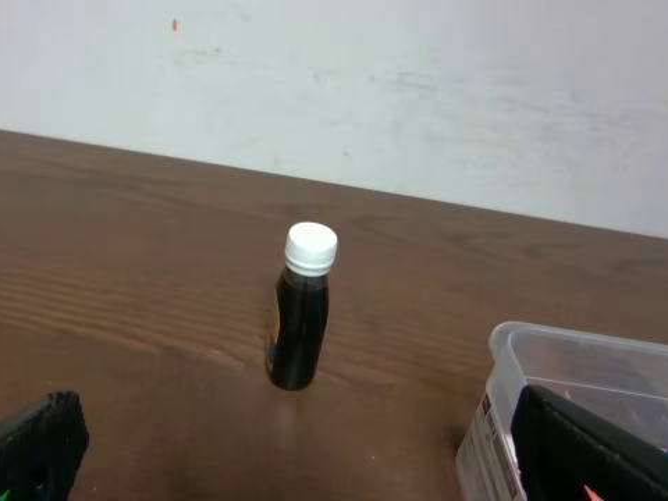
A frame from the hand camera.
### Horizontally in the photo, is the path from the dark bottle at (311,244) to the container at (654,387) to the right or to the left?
right

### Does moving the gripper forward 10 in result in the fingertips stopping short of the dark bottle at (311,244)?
no

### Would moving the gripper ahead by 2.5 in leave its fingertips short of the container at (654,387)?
yes

